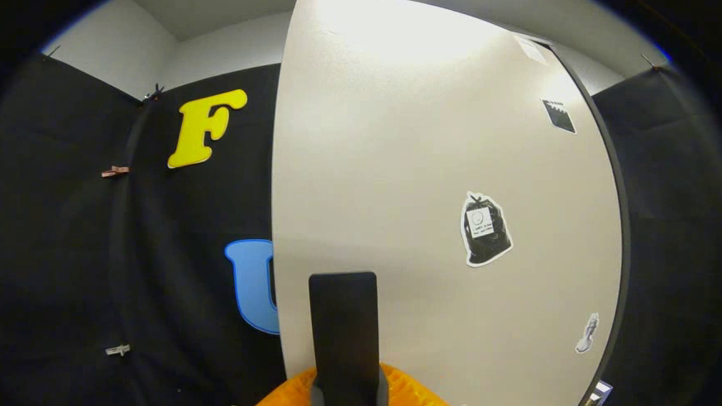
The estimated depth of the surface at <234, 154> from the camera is 0.766m.
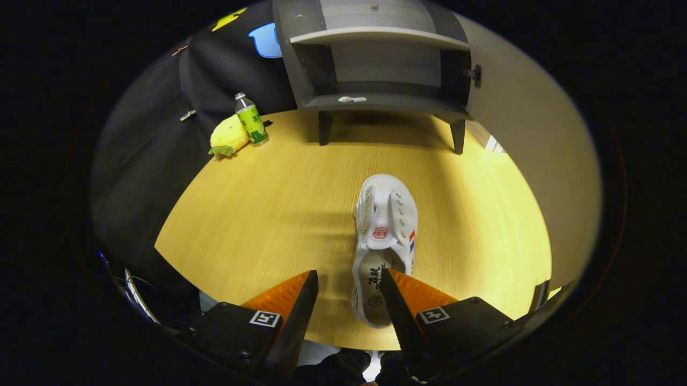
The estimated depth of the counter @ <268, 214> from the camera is 0.303m.
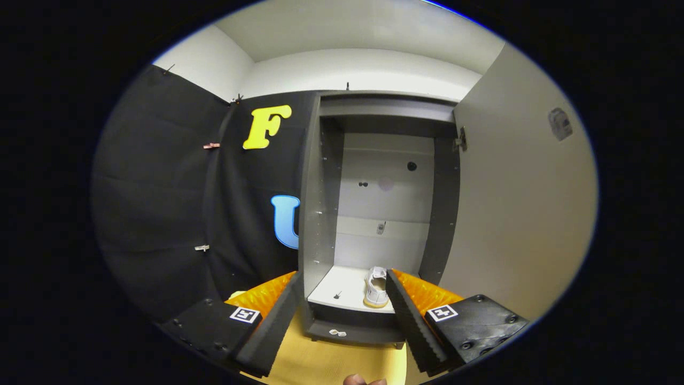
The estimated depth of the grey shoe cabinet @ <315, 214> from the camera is 0.422m.
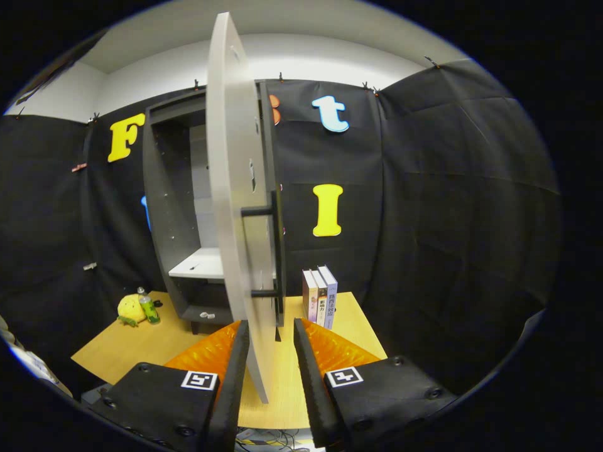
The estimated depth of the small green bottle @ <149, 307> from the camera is 0.572m.
